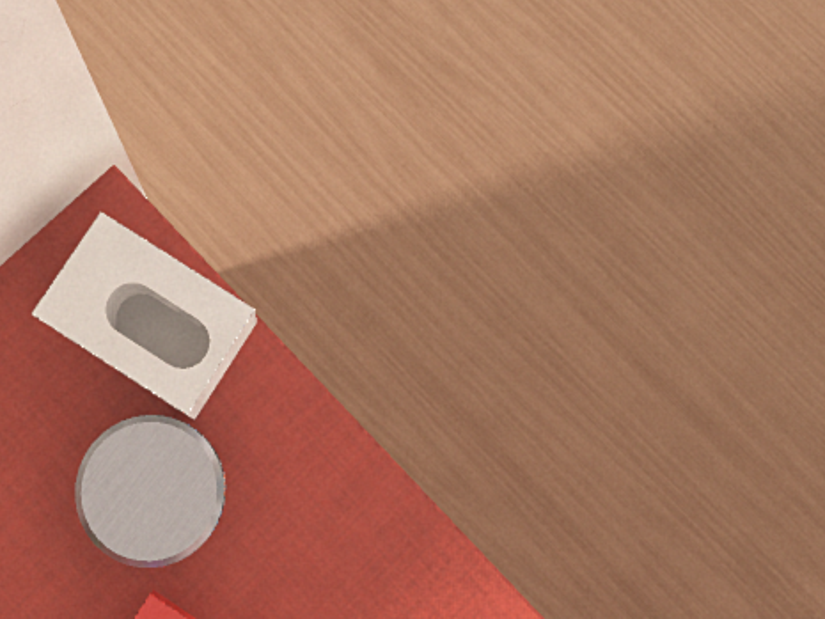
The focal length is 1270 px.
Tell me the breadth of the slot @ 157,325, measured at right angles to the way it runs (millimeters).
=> 30 mm
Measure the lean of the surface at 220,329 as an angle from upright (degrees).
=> 90°
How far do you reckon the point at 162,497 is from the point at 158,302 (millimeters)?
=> 114 mm
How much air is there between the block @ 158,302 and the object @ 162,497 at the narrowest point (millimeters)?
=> 5 mm
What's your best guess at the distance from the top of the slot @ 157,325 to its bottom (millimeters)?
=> 49 mm
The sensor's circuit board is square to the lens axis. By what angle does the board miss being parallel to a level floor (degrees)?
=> 9°
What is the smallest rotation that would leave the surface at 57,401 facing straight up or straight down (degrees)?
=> 0°
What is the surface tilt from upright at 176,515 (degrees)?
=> 90°
